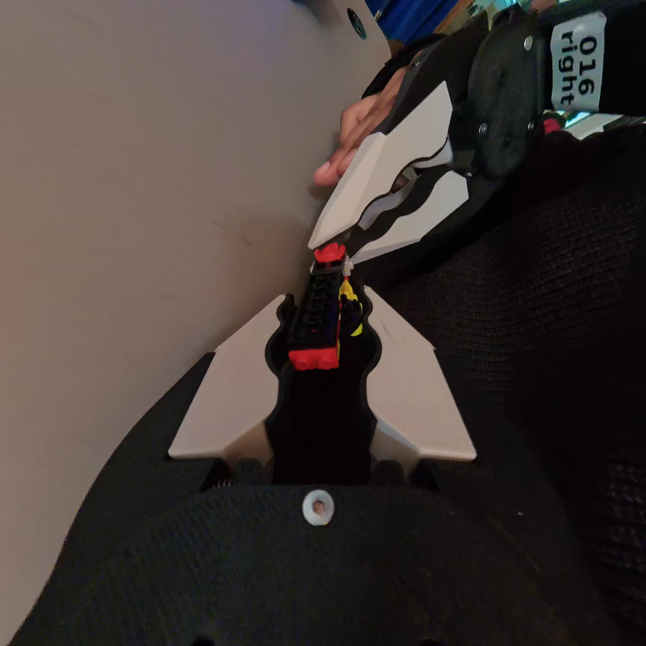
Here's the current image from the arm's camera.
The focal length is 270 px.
The surface at (x=262, y=354) is at a depth of 9 cm.
Of the surface at (x=53, y=230) and the surface at (x=477, y=289), the one farther from the camera is the surface at (x=477, y=289).
Checking the surface at (x=278, y=348) against the surface at (x=618, y=97), the farther from the camera turns out to be the surface at (x=618, y=97).
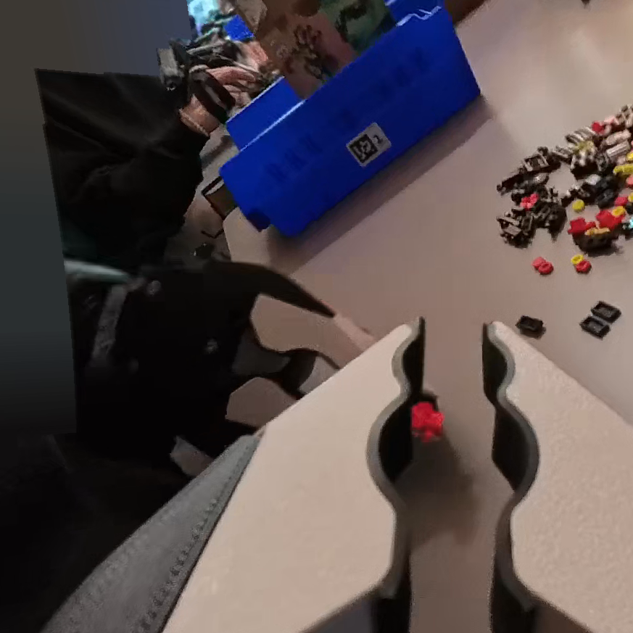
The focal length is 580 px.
The surface at (x=190, y=169) is at a depth of 115 cm.
Of the surface at (x=308, y=222) and the surface at (x=111, y=419), the one farther from the camera is the surface at (x=308, y=222).
Checking the surface at (x=510, y=381) against the surface at (x=398, y=120), the farther from the camera turns out to be the surface at (x=398, y=120).
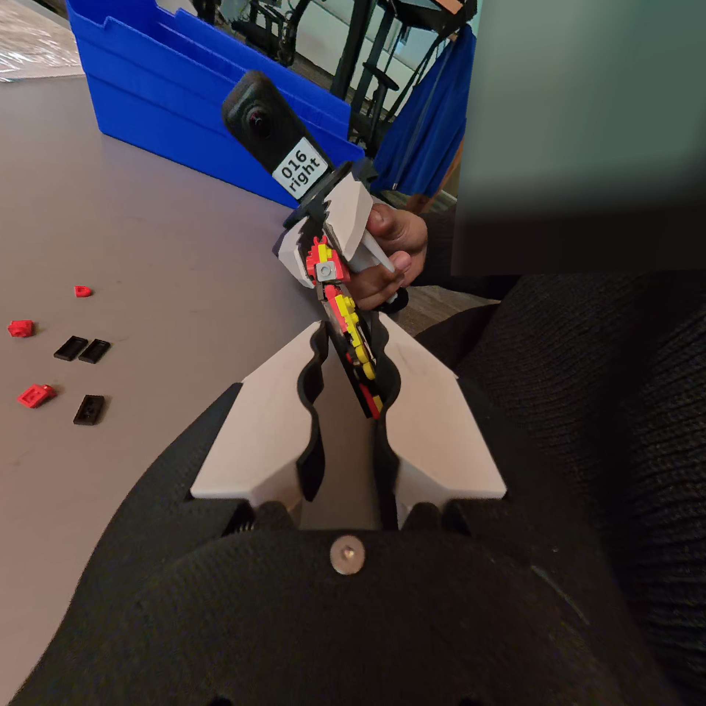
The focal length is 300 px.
The surface at (x=19, y=441) is at a depth of 14 cm.
Of the surface at (x=413, y=231) and the surface at (x=660, y=509), the one farther from the camera is the surface at (x=413, y=231).
Checking the surface at (x=11, y=479) against the surface at (x=434, y=105), the farther from the camera turns out to be the surface at (x=434, y=105).
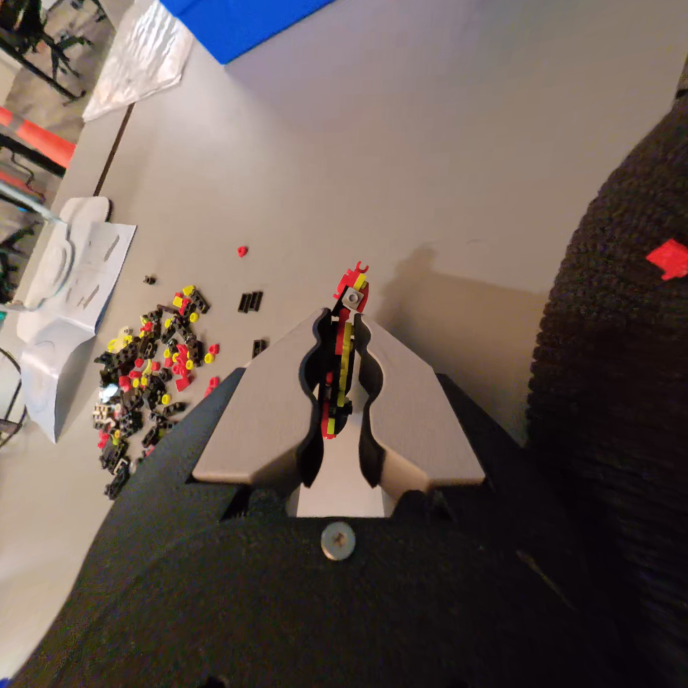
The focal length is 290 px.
The surface at (x=84, y=493) is at a depth of 28 cm.
Of the surface at (x=564, y=241) and the surface at (x=367, y=197), the one farther from the camera is the surface at (x=367, y=197).
Checking the surface at (x=271, y=256) against the surface at (x=519, y=393), the farther from the camera turns out to be the surface at (x=271, y=256).
